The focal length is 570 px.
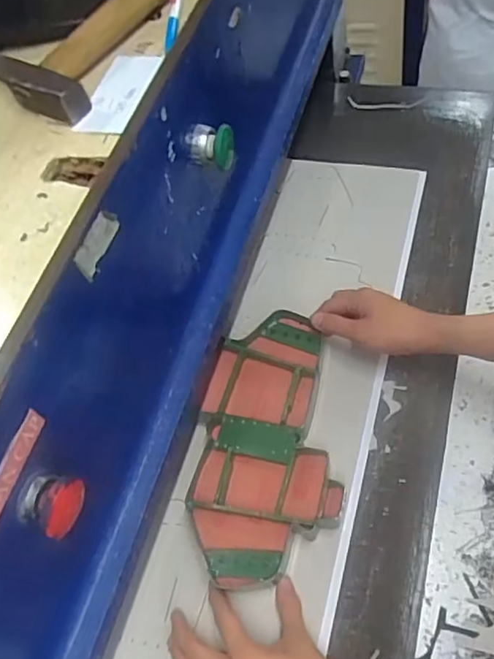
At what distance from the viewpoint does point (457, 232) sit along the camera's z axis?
0.738 metres

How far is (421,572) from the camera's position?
0.524m

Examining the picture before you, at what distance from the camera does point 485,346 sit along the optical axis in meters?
0.527

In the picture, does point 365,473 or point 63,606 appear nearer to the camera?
point 63,606

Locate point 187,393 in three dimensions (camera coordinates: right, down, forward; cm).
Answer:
(-5.5, 6.0, 53.1)

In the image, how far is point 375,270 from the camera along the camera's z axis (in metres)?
0.723

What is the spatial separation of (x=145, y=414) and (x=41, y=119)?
0.825 ft

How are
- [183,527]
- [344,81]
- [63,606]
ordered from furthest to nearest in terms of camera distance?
[344,81] → [183,527] → [63,606]

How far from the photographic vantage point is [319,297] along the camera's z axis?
28.00 inches

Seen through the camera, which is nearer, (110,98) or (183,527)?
(110,98)

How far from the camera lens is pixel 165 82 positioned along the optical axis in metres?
0.447

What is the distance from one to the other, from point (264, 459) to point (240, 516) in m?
0.067

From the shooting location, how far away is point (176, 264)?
1.744ft

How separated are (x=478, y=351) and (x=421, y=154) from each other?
0.377 m

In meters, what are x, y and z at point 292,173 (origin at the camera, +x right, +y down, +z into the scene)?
(0.067, -0.222, 0.830)

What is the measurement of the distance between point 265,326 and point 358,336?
11.4 cm

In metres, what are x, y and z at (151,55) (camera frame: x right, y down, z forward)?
(-0.077, -0.221, 0.481)

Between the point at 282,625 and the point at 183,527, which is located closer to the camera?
the point at 282,625

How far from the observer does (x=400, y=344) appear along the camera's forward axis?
0.576 meters

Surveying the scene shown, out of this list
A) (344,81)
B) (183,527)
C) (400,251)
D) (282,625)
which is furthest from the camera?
(344,81)

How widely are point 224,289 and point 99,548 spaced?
0.882 ft

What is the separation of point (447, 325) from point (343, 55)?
0.634 metres

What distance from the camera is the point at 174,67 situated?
1.490ft
